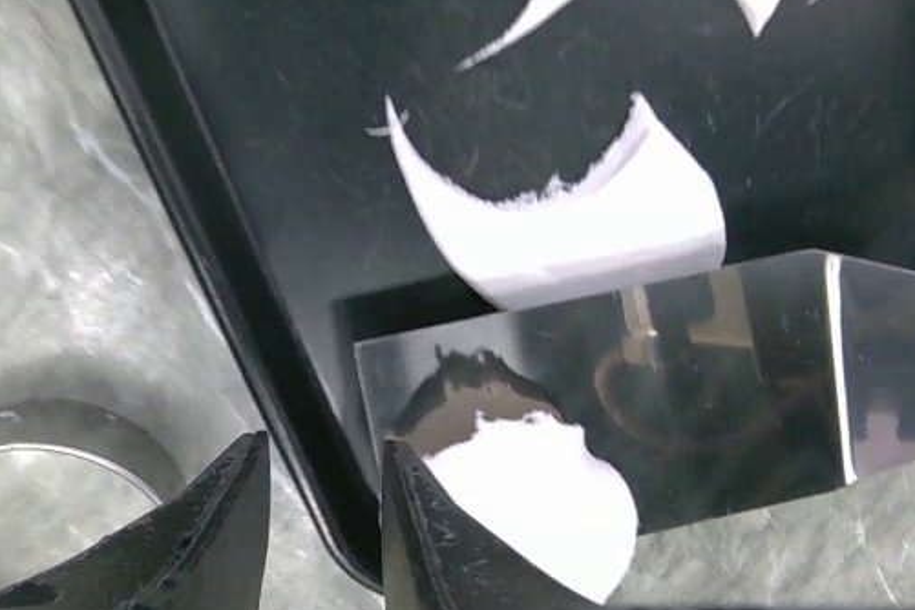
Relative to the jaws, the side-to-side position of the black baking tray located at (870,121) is 16 cm to the right.
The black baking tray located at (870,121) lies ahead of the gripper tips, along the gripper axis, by 12 cm.
